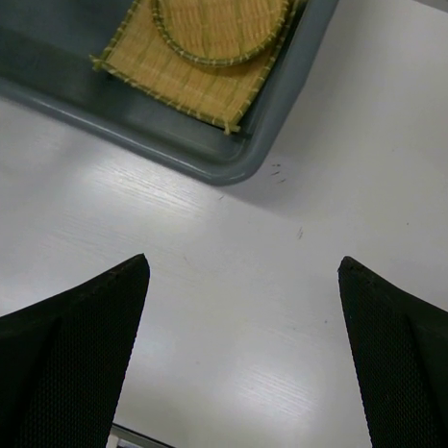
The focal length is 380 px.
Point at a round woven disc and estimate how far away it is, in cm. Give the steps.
Pixel: (215, 25)
Endpoints: (157, 26), (283, 26)
Size in pixels = 283 - 157 = 126 px
Physical size: about 16.2 cm
Distance from the camera = focal length * physical size / size in pixels = 380 * 16.2 / 126 = 48.9 cm
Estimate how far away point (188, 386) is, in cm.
51.2
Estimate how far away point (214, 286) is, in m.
0.516
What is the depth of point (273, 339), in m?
0.513
